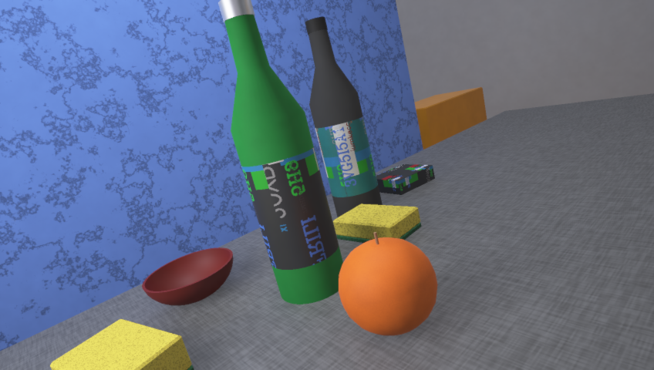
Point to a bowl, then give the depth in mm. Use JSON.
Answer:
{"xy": [188, 274], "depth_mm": 512}

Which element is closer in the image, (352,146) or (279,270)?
(279,270)

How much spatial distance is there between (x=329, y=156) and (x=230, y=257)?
0.209 m

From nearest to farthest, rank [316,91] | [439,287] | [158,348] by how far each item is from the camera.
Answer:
1. [158,348]
2. [439,287]
3. [316,91]

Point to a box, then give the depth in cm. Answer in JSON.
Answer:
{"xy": [404, 178], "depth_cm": 66.0}

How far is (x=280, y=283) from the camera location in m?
0.403

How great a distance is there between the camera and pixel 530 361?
0.254 m

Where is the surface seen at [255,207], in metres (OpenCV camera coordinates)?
(-0.072, 0.023, 0.386)

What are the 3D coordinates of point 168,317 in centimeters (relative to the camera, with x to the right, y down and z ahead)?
(-18.1, 15.1, 43.8)

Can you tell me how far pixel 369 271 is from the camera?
0.288 m

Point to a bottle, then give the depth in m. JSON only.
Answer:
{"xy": [340, 127], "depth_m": 0.557}

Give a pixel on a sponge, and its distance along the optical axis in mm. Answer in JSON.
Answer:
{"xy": [377, 221], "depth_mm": 487}

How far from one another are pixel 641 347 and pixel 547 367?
6.0 cm

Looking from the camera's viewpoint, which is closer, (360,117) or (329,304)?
(329,304)

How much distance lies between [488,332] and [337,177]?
0.334 m

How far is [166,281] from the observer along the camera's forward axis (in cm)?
49.4

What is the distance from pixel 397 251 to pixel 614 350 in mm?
150

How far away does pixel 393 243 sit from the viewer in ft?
1.010

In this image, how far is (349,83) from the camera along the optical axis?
56.6cm

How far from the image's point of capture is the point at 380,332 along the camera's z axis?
0.966 feet

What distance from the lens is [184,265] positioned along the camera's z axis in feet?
1.693
